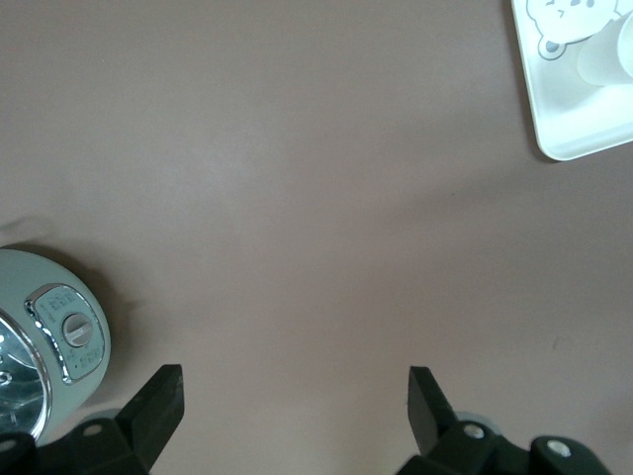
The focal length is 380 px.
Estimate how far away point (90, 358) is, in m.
0.48
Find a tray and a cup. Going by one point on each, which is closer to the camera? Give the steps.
Tray: pixel (581, 118), depth ≈ 45.3 cm
Cup: pixel (605, 56), depth ≈ 39.7 cm
Comparison: 39.7 < 45.3
Closer to the camera: cup
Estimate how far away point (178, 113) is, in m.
0.47
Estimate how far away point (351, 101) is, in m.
0.46
